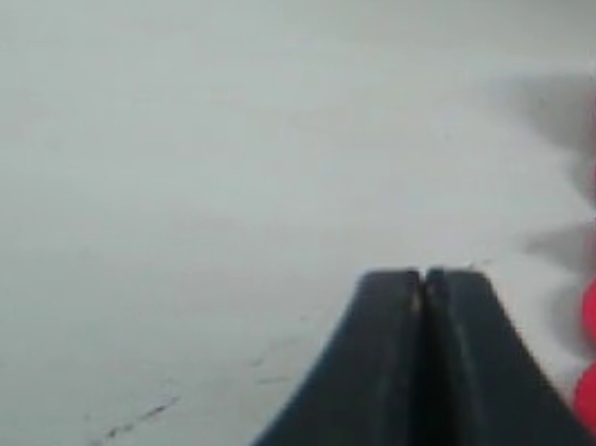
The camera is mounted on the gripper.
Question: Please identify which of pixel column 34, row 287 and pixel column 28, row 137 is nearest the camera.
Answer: Pixel column 34, row 287

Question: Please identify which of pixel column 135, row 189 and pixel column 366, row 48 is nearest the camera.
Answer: Pixel column 135, row 189

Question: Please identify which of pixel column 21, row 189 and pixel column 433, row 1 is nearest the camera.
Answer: Pixel column 21, row 189

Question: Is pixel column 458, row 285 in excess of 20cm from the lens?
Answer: No

